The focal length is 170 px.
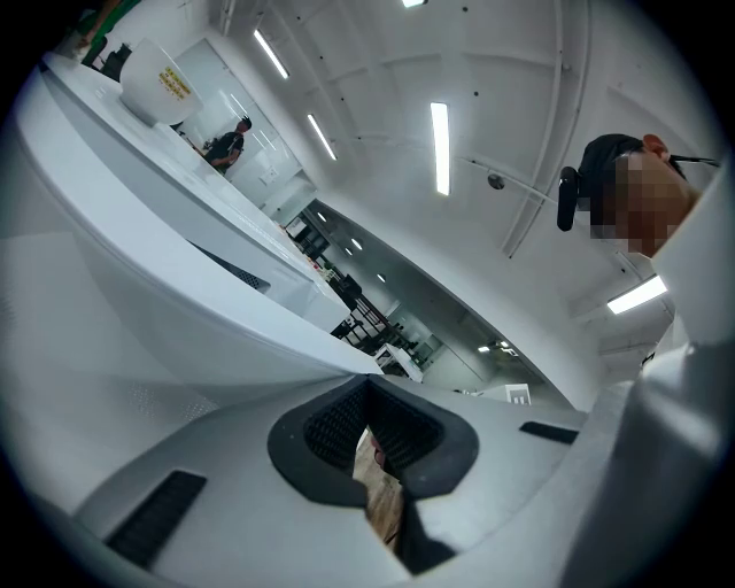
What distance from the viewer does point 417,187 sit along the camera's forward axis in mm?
3405

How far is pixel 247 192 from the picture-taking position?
373.7cm

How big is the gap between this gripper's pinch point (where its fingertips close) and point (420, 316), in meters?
4.878

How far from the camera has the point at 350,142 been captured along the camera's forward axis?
3.818 m

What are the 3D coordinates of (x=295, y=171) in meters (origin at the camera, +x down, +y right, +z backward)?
(-3.441, -2.048, -4.250)

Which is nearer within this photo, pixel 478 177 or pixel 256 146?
pixel 478 177

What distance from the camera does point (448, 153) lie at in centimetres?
153.9

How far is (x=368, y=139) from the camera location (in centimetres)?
337.7

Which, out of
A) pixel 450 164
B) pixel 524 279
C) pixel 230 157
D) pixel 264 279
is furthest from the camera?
pixel 524 279

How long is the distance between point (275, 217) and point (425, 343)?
6.018 metres

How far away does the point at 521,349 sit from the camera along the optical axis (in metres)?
2.218

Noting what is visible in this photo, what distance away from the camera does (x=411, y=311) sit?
474.6 cm

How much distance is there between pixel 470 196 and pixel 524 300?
2.042 meters

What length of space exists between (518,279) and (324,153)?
230.17 inches

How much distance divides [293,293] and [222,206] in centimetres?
12.7

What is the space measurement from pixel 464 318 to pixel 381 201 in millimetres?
3880

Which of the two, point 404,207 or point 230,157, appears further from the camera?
point 404,207

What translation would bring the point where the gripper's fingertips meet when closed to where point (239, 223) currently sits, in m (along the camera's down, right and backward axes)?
(-0.116, -0.126, -0.024)

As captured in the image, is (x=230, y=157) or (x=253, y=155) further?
(x=253, y=155)

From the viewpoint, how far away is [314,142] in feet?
12.918

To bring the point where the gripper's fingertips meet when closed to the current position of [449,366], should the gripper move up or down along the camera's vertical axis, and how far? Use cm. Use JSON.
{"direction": "down", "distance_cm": 228.0}

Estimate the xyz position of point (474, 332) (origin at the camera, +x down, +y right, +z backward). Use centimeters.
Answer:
(120.0, 307.0, -438.5)

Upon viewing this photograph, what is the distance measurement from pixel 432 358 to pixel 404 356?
2.347m

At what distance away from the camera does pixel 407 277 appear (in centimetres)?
480.1

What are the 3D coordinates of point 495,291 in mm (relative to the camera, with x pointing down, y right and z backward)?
(15, 2264, -2639)

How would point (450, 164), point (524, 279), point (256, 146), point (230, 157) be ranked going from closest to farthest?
1. point (450, 164)
2. point (230, 157)
3. point (524, 279)
4. point (256, 146)

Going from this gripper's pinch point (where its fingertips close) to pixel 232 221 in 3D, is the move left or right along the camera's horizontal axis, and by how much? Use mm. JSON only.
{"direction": "left", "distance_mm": 125}
